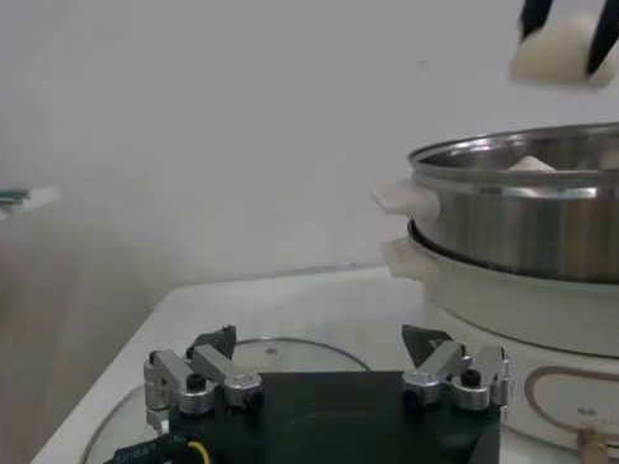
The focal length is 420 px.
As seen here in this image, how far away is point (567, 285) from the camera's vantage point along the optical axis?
0.889ft

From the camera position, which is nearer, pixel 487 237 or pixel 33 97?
pixel 487 237

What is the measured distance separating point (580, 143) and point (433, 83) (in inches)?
9.76

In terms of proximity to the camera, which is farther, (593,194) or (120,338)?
(120,338)

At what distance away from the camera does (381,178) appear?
0.691 m

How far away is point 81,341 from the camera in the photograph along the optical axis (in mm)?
790

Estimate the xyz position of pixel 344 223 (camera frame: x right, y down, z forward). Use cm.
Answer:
(6.0, -1.4, 71.4)

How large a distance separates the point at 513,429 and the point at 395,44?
1.749 ft

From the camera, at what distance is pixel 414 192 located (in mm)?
353

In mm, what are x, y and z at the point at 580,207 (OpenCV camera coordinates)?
(166, -15, 256)

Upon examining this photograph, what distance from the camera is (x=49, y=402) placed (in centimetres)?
83.3

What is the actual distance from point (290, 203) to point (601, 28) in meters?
0.484

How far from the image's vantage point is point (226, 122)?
2.192ft

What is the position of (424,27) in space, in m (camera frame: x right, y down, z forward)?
(0.171, -0.305, 0.622)

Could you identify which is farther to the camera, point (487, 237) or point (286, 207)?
point (286, 207)

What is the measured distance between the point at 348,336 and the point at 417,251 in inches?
7.46

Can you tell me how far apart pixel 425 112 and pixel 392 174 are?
0.108 metres

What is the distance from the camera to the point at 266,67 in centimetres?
64.3

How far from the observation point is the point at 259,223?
2.352 feet

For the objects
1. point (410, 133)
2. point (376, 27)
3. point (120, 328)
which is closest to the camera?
point (376, 27)

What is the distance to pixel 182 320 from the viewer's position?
61.0cm

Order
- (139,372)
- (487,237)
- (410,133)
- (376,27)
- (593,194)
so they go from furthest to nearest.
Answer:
1. (410,133)
2. (376,27)
3. (139,372)
4. (487,237)
5. (593,194)

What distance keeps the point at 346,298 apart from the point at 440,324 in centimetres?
25.0
